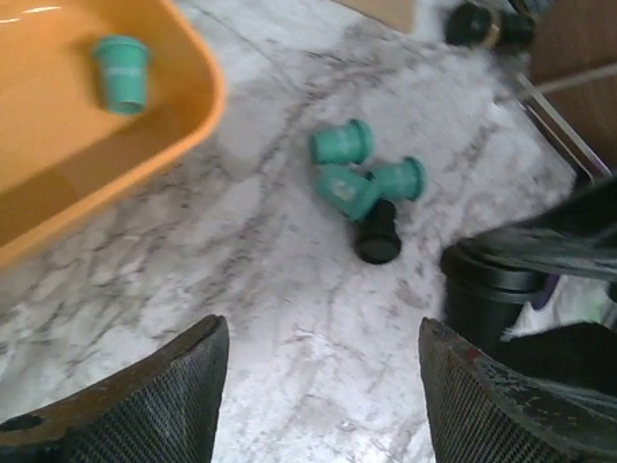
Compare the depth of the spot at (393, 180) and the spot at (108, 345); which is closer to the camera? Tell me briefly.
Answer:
The nearer one is the spot at (108, 345).
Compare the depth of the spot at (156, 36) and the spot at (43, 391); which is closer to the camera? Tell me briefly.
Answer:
The nearer one is the spot at (43, 391).
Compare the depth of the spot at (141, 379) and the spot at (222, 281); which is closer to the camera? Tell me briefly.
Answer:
The nearer one is the spot at (141, 379).
